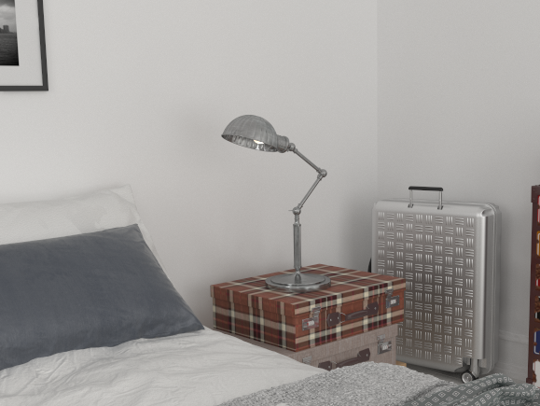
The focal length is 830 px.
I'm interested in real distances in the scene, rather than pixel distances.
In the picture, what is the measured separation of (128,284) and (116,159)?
2.71 feet

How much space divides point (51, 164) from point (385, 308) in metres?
1.46

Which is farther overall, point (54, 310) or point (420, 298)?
point (420, 298)

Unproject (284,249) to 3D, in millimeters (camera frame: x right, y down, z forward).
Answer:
(72, 226, 3983)

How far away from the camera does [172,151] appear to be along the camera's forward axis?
3.50 m

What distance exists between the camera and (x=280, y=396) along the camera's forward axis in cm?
203

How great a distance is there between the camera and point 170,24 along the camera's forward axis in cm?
346

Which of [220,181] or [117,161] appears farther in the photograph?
[220,181]

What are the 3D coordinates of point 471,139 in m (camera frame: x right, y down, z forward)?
(0.95, -0.30, 3.94)

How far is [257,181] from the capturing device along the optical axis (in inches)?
151

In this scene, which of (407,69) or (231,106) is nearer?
(231,106)

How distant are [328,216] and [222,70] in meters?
0.97

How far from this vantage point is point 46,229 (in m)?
2.79

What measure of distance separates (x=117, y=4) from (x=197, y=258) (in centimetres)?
112

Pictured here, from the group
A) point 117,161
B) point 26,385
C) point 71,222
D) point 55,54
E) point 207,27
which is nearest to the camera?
point 26,385

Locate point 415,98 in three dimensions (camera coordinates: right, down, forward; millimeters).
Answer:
(725, -519, 4168)

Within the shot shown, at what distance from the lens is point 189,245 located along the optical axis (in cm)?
360

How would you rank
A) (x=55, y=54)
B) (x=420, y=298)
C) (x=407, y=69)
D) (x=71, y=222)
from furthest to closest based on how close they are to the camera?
(x=407, y=69), (x=420, y=298), (x=55, y=54), (x=71, y=222)

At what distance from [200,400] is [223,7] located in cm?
209

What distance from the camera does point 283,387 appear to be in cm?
206

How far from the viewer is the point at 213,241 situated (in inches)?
145

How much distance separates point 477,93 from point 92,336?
2249mm

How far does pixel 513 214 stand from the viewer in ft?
12.5
